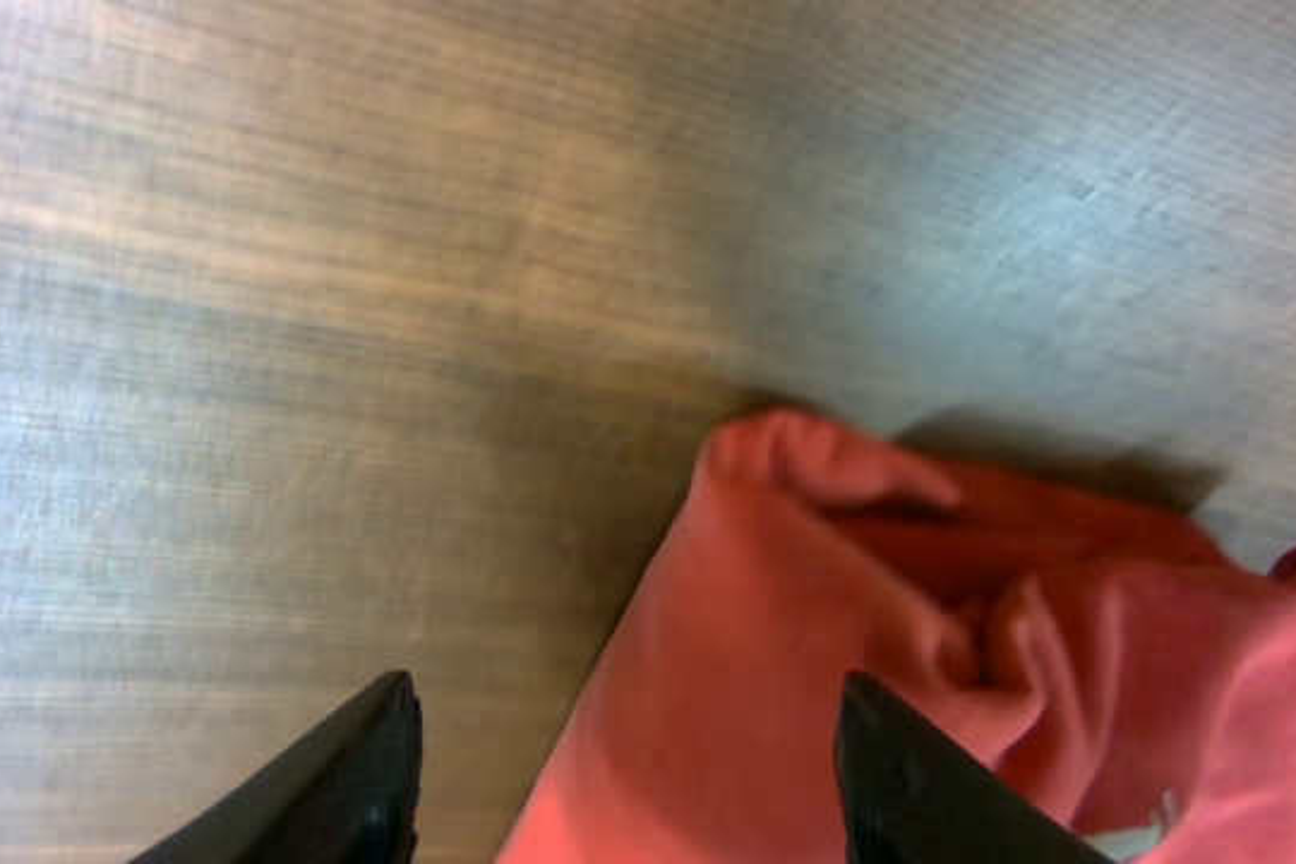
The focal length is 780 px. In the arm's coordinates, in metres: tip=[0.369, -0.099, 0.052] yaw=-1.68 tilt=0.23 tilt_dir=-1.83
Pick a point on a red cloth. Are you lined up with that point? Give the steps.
Red cloth: pixel (1143, 675)
Where the gripper would land: (554, 456)
Offset right in the picture ≈ 0.101 m
Offset up in the picture ≈ -0.030 m
Picture right, in the arm's axes = (cos(yaw), sin(yaw)) = (cos(-1.68), sin(-1.68)) = (-0.109, -0.994)
Picture up, in the arm's axes = (-sin(yaw), cos(yaw)) = (0.994, -0.109)
Move = offset right · picture right + offset up · picture up = 0.101 · (-0.109, -0.994) + (-0.030) · (0.994, -0.109) = (-0.041, -0.097) m
Goal = tip + move = (0.369, -0.099) + (-0.041, -0.097) = (0.328, -0.196) m
Length of the move = √((-0.041)² + (-0.097)²) = 0.105 m
Lined up (within 0.02 m)? 0.105 ≥ 0.02, so no
